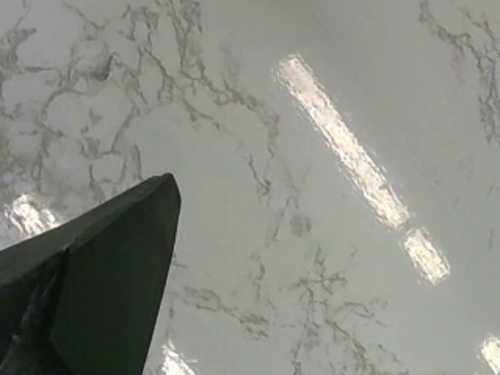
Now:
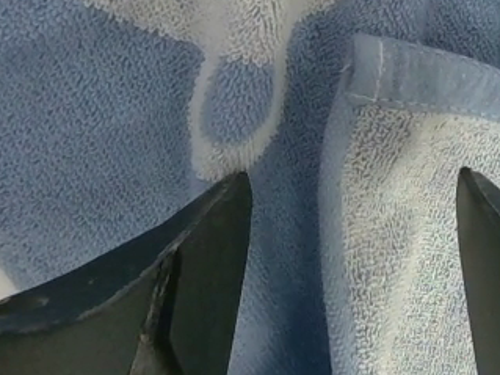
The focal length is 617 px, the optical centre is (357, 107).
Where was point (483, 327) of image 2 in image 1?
on the gripper
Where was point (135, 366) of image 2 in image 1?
on the gripper
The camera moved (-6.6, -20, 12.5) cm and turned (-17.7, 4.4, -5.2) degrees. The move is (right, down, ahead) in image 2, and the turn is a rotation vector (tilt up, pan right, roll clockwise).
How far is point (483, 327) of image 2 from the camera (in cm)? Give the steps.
Same point in image 1: it moves with the camera, so can't triangulate
Depth ≈ 11.8 cm
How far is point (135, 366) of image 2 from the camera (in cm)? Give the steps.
Same point in image 1: it moves with the camera, so can't triangulate
Depth ≈ 7.4 cm
